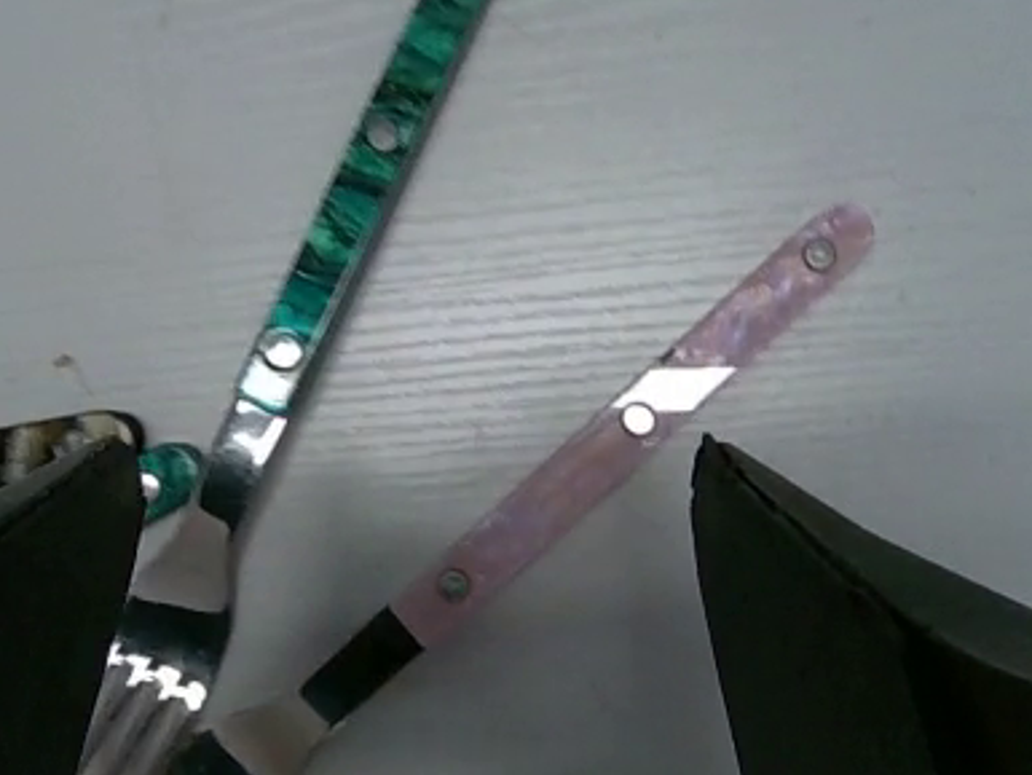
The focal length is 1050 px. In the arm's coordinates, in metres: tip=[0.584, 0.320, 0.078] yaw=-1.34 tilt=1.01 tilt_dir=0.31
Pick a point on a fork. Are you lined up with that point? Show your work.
Fork: at (175, 628)
Spot straight below the gripper: (463, 470)
Error right in the image: about -0.055 m
Error up in the image: about -0.032 m
Image right, in the arm's axes = (cos(yaw), sin(yaw)) = (cos(-1.34), sin(-1.34)) = (0.229, -0.973)
Image up, in the arm's axes = (-sin(yaw), cos(yaw)) = (0.973, 0.229)
Move = error right * image right + error up * image up = -0.055 * (0.229, -0.973) + (-0.032) * (0.973, 0.229) = (-0.044, 0.046) m
Goal = tip + move = (0.584, 0.320) + (-0.044, 0.046) = (0.540, 0.366) m
Distance to move = sqrt((-0.044)^2 + 0.046^2) = 0.064 m
Lined up (within 0.02 m)? 0.064 >= 0.02, so no
